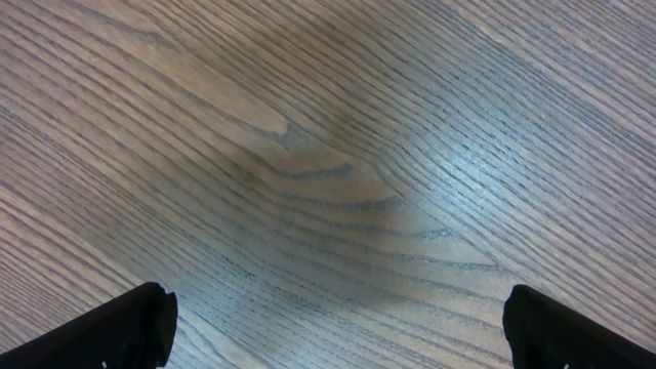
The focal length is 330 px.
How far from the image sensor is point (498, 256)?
0.18 metres

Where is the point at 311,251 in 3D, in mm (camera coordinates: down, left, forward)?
(36, 10, 183)

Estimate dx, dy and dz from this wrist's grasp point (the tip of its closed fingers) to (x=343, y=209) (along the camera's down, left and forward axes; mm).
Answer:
(-21, -9, 83)

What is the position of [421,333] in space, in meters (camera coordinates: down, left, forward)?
(0.082, -0.051, 0.184)

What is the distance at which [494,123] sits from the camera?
0.551 ft

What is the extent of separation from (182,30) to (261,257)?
12.9 cm

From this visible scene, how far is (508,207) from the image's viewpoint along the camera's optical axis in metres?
0.17

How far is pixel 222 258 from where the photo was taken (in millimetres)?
187

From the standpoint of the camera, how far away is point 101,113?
0.597 ft

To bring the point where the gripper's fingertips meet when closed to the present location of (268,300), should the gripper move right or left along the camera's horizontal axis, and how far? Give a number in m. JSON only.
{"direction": "left", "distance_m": 0.034}

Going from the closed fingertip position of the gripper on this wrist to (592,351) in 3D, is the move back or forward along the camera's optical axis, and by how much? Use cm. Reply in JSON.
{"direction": "back", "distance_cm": 3.2}

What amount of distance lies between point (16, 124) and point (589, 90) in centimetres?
30.6

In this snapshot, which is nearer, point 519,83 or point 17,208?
point 519,83

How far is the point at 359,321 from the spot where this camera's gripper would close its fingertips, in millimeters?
101

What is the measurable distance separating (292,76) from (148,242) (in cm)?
12.4

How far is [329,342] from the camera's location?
0.19 m

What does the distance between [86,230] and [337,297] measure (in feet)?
0.49

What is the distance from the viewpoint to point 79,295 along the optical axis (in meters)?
0.20

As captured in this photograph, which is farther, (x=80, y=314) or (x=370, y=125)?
(x=80, y=314)

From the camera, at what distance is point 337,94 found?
17.2 cm

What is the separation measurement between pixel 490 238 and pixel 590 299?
0.207 ft

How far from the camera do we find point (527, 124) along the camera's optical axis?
0.17m

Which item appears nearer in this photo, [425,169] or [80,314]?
[425,169]

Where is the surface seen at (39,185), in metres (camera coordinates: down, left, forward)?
(0.000, 0.167, 0.189)
